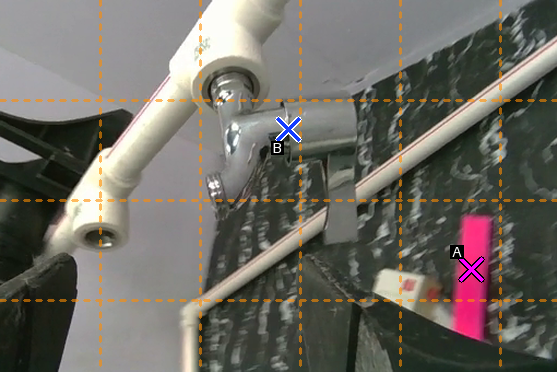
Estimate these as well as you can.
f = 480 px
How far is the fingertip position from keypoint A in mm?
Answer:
421
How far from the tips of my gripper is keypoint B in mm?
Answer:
76
